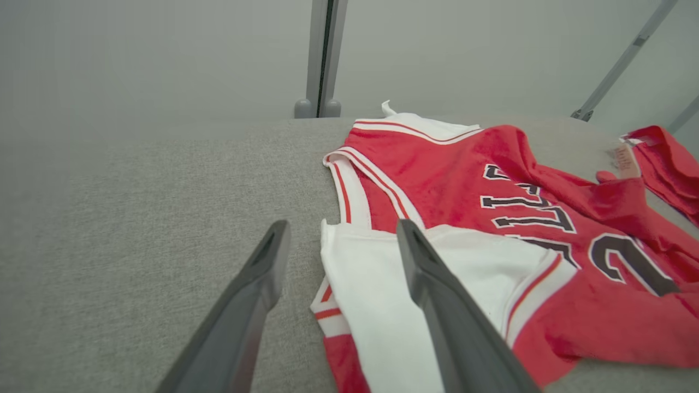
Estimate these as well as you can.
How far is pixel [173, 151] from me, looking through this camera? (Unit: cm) 22.7 centimeters from the camera.
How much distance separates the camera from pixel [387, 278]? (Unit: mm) I'd estimate 148 millimeters.
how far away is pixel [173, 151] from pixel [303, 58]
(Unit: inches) It's about 15.6 inches.
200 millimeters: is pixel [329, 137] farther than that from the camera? Yes.
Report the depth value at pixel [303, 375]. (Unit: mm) 124 millimeters.
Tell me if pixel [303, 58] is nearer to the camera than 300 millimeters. No.
